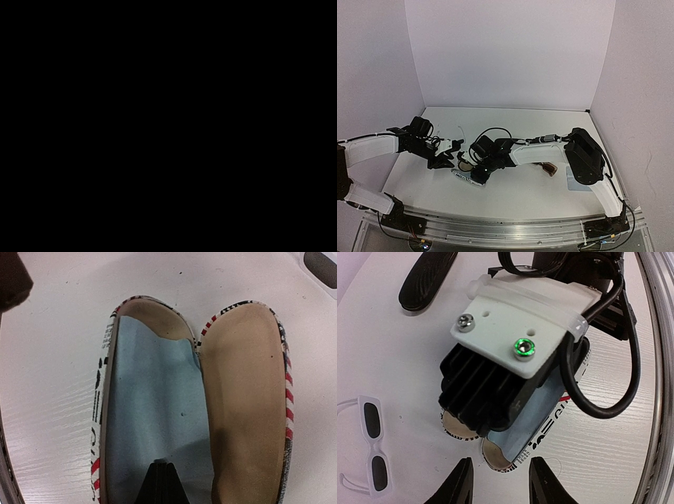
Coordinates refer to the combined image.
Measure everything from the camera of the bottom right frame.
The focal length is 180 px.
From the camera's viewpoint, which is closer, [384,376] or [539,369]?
[539,369]

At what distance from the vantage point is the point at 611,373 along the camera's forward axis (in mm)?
192

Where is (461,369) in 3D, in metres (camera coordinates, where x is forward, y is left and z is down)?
(0.062, 0.014, -0.002)

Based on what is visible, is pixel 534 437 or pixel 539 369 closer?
pixel 539 369

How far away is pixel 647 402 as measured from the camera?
174mm

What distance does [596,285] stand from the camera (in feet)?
0.278

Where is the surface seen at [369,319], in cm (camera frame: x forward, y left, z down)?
(28.0, 26.2, -11.2)

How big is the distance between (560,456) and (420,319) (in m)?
0.272

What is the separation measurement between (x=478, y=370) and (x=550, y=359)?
2.6 centimetres

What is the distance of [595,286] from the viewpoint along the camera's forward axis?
0.086 m

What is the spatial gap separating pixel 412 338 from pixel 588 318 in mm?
252

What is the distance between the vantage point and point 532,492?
7.7 centimetres

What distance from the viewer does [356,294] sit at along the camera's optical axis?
1.045 ft

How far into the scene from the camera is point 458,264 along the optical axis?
0.273 metres

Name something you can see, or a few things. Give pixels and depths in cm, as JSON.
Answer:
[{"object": "black case", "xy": [426, 278], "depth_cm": 23.6}]

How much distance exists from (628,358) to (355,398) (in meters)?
0.427

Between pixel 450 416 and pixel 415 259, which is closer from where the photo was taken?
pixel 450 416

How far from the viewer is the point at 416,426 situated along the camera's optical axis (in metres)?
0.212
